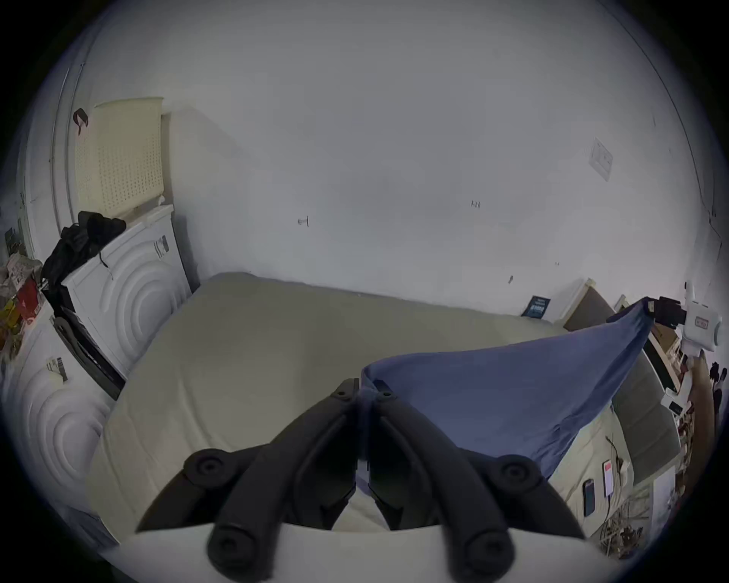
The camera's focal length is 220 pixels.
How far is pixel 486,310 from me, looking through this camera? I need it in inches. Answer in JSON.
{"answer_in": 39.8}
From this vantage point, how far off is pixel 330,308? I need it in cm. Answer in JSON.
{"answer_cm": 81.6}
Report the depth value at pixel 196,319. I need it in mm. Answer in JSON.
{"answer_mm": 621}
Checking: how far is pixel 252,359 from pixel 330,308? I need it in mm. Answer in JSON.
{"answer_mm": 352}
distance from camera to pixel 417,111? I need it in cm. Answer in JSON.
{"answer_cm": 53.5}
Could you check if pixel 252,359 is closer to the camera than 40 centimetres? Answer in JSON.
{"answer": false}
